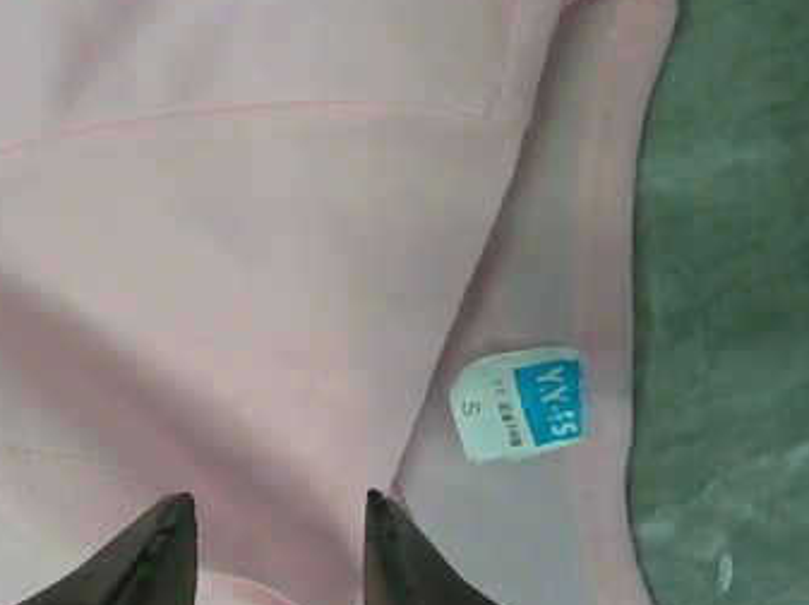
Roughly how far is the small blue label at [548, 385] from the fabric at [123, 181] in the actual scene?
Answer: ~10.6 centimeters
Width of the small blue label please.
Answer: ~1.3 centimeters
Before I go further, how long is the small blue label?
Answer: ~1.9 centimeters
